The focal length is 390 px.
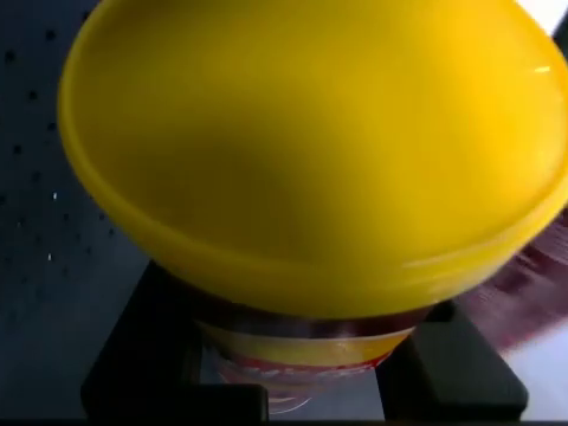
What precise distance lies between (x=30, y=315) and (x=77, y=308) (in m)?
0.037

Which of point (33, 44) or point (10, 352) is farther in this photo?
point (10, 352)

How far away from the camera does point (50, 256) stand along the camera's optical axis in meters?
0.290

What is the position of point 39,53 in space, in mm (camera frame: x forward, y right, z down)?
(218, -147, -96)

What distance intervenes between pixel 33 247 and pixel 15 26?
15.5 cm

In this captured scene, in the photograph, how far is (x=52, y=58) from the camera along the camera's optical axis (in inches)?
8.88

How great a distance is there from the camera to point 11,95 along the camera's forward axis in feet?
0.704

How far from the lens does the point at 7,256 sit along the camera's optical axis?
0.259m

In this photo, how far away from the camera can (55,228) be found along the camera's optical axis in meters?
0.281

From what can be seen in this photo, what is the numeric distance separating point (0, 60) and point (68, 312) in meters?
0.194

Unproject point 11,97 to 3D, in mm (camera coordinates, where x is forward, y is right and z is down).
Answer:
(215, -163, -69)

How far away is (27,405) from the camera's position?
25.5cm

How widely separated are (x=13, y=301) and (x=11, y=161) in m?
0.117

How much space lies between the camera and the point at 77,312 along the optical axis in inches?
11.69

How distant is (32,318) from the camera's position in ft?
0.951

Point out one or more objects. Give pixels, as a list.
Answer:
- yellow lid [322, 141]
